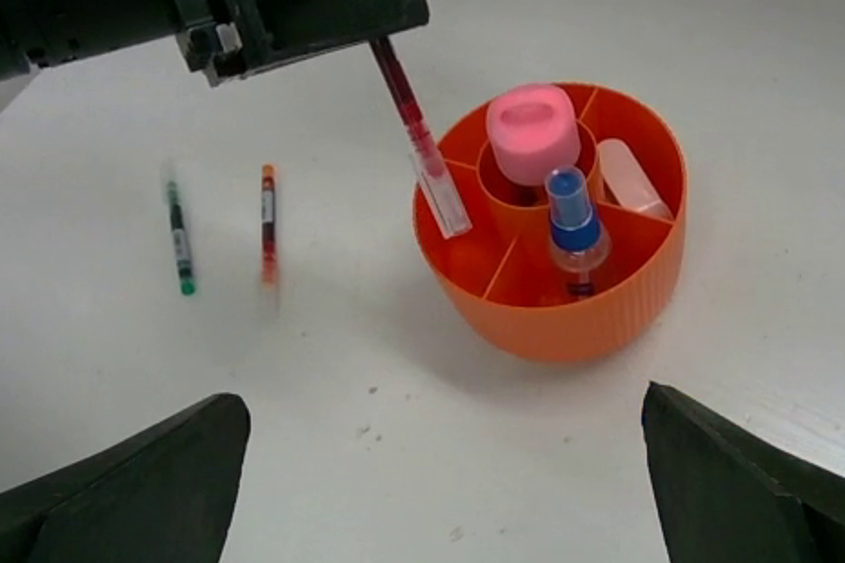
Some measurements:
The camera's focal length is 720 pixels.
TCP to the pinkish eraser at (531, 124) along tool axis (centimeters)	19.6
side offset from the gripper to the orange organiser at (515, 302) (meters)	right: 0.031
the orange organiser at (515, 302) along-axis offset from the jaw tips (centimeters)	16.9
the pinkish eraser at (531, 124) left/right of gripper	right
